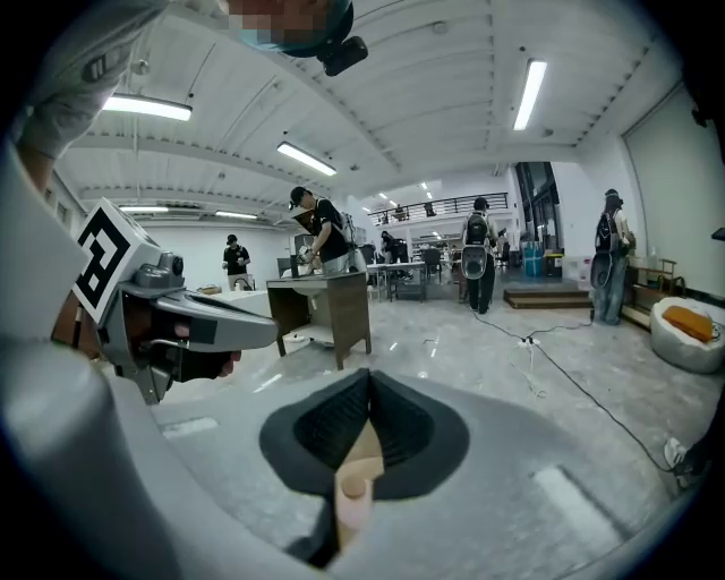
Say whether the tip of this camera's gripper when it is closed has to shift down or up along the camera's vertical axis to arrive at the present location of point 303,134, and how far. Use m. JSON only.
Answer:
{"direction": "up", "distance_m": 2.341}

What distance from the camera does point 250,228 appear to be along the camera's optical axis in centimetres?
496.1

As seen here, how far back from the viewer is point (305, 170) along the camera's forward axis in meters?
3.062

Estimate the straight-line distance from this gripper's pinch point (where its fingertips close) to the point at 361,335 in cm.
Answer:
134.3

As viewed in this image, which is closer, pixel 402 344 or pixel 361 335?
pixel 361 335

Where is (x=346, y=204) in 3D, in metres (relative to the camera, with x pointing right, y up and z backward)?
(-0.533, 2.052, -4.122)

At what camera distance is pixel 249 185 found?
3.133 m

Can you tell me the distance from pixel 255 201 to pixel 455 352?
551.9cm

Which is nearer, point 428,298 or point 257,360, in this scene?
point 257,360

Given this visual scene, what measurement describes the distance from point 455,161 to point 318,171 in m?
2.847

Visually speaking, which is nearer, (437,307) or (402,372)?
(402,372)

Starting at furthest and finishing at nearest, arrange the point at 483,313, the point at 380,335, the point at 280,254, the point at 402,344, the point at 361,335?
the point at 280,254
the point at 483,313
the point at 380,335
the point at 402,344
the point at 361,335

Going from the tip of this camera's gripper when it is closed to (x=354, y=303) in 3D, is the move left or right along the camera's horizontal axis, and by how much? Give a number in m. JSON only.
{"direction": "left", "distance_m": 0.092}

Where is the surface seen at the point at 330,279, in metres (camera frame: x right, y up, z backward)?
(-0.234, 0.033, -1.074)

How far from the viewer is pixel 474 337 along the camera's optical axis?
5.225ft

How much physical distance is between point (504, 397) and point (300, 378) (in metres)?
1.426

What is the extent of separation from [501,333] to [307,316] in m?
2.149

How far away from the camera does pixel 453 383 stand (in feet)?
3.257

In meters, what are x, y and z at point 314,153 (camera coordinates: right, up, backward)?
(-0.941, 2.347, -2.546)

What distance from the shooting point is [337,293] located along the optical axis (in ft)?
3.721

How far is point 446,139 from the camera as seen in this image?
228.1cm

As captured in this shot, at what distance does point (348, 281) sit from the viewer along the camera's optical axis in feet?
4.017

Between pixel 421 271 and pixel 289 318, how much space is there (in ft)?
8.650

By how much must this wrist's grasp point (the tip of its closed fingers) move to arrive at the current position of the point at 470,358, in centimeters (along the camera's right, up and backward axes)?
(87.8, -57.1, -113.1)

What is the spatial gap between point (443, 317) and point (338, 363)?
5.725ft

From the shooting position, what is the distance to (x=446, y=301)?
308.5 centimetres

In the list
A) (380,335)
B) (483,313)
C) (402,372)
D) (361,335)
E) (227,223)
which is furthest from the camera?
(227,223)
